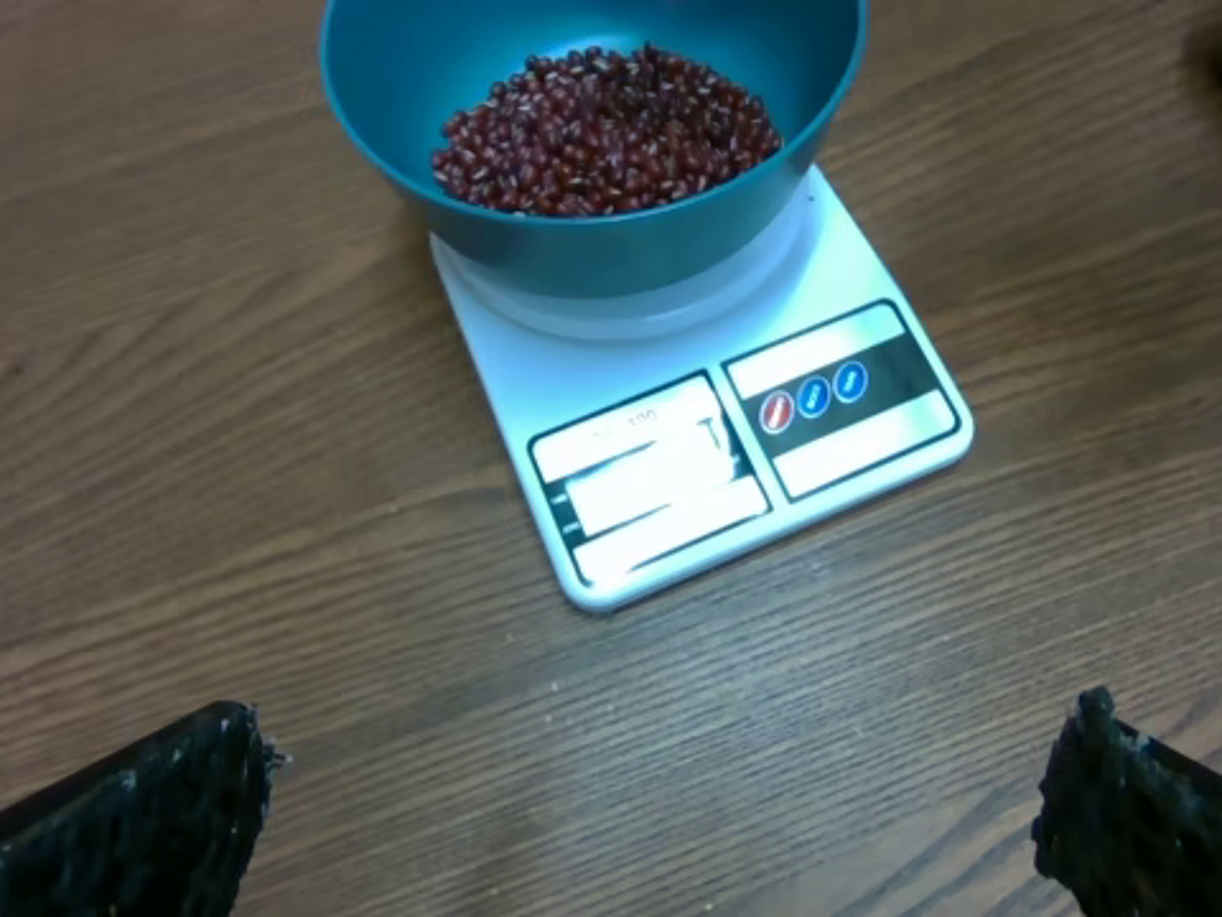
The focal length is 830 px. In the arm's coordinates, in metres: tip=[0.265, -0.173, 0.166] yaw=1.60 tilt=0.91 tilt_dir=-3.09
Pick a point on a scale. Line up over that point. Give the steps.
Scale: at (721, 406)
Spot straight below the gripper: (682, 823)
Offset right in the picture ≈ 0.014 m
Offset up in the picture ≈ 0.132 m
Picture right, in the arm's axes = (cos(yaw), sin(yaw)) = (cos(1.60), sin(1.60)) = (-0.029, 1.000)
Picture up, in the arm's axes = (-sin(yaw), cos(yaw)) = (-1.000, -0.029)
Move = offset right × picture right + offset up × picture up = 0.014 × (-0.029, 1.000) + 0.132 × (-1.000, -0.029) = (-0.132, 0.010) m
Target = tip + move = (0.265, -0.173) + (-0.132, 0.010) = (0.133, -0.163) m
Distance to move = √((-0.132)² + 0.010²) = 0.132 m
Lined up before moving (within 0.02 m)? 0.132 ≥ 0.02, so no
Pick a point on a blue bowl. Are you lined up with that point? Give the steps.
Blue bowl: at (416, 54)
Spot straight below the gripper: (682, 823)
Offset right in the picture ≈ -0.093 m
Offset up in the picture ≈ 0.243 m
Picture right, in the arm's axes = (cos(yaw), sin(yaw)) = (cos(1.60), sin(1.60)) = (-0.029, 1.000)
Picture up, in the arm's axes = (-sin(yaw), cos(yaw)) = (-1.000, -0.029)
Move = offset right × picture right + offset up × picture up = -0.093 × (-0.029, 1.000) + 0.243 × (-1.000, -0.029) = (-0.240, -0.100) m
Target = tip + move = (0.265, -0.173) + (-0.240, -0.100) = (0.025, -0.273) m
Distance to move = √((-0.240)² + (-0.100)²) = 0.260 m
Lined up (within 0.02 m)? 0.260 ≥ 0.02, so no
